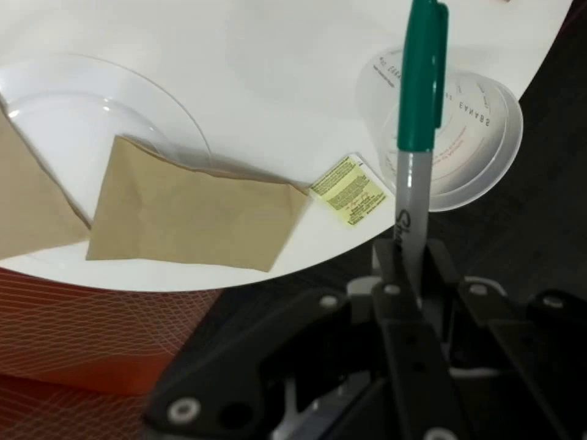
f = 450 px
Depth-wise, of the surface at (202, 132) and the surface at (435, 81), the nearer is the surface at (435, 81).
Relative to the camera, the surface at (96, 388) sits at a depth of eighty-six centimetres.
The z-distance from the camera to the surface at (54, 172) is thirty-six centimetres.
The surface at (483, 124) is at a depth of thirty centimetres.
